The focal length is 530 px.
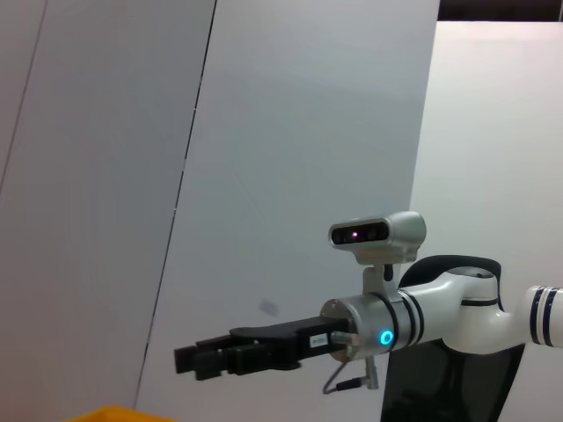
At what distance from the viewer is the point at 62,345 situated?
0.689 metres

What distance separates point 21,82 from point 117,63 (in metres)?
0.179

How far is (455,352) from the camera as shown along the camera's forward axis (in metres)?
1.785

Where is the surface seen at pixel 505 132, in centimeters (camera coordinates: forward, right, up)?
(239.0, 101.7, 35.8)

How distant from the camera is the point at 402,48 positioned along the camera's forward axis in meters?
0.925

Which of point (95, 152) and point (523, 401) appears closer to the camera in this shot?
point (95, 152)

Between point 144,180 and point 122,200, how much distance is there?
64 mm

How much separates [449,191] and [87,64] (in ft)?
6.595

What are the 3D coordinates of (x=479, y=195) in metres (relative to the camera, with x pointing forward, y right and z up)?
(2.380, 0.902, 0.078)

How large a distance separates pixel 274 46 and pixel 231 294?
0.447 m

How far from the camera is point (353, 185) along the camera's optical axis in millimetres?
906

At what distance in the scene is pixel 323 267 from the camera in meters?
0.894

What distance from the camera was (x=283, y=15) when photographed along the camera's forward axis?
97.0cm

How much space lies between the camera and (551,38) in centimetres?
245.1

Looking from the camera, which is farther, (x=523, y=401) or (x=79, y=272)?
(x=523, y=401)

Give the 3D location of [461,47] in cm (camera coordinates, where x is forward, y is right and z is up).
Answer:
(251.3, 86.4, 77.4)

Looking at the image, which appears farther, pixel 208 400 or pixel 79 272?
pixel 208 400

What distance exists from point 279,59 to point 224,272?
0.390 meters

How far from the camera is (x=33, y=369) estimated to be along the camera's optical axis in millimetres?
643

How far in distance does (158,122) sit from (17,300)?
0.364 meters

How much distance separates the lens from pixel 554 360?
231.0cm

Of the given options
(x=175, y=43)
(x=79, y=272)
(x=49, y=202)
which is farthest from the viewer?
(x=175, y=43)

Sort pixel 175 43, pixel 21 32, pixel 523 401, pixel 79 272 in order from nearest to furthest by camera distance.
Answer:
pixel 21 32 → pixel 79 272 → pixel 175 43 → pixel 523 401
